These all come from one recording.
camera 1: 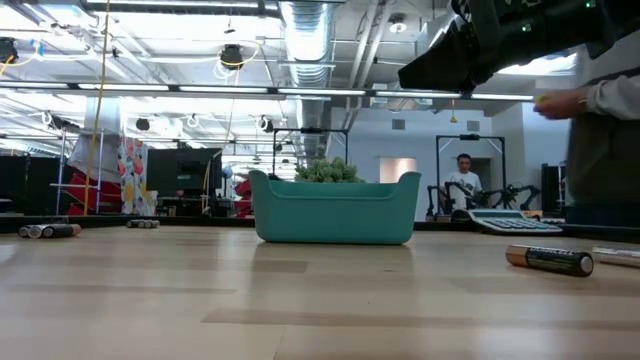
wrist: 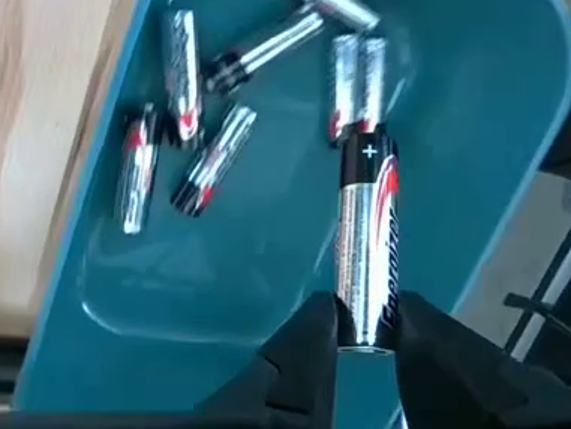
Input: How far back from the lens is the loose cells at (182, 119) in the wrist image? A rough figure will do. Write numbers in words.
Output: one hundred ninety-two millimetres
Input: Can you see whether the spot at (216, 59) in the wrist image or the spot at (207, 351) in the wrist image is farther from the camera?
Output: the spot at (207, 351) in the wrist image
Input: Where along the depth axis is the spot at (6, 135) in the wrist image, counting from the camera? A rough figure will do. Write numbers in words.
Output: one hundred eighty-two millimetres
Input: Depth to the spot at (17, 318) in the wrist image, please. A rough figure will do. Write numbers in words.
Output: two hundred fourteen millimetres
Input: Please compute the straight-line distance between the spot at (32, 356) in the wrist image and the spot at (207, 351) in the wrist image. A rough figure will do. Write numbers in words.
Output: ninety-nine millimetres
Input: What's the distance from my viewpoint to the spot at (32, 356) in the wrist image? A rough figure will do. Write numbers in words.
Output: one hundred fifty-four millimetres
